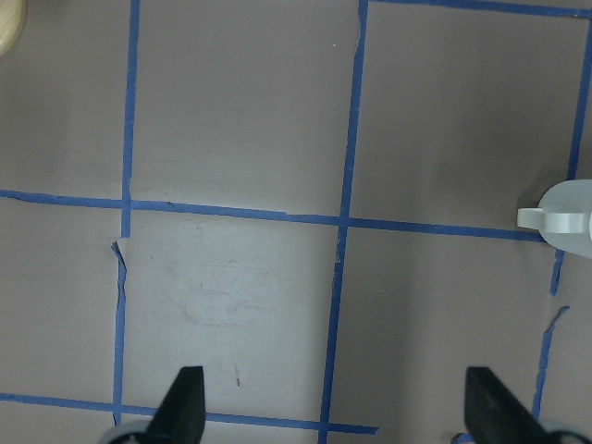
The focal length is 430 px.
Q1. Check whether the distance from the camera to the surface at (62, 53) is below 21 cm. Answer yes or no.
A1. no

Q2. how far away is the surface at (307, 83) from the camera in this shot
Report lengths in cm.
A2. 45.9

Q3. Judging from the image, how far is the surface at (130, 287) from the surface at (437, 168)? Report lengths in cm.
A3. 36.3

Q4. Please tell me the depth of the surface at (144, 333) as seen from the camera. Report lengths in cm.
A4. 48.7

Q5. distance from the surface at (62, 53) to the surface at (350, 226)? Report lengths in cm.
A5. 36.2

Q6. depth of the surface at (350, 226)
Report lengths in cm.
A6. 47.2

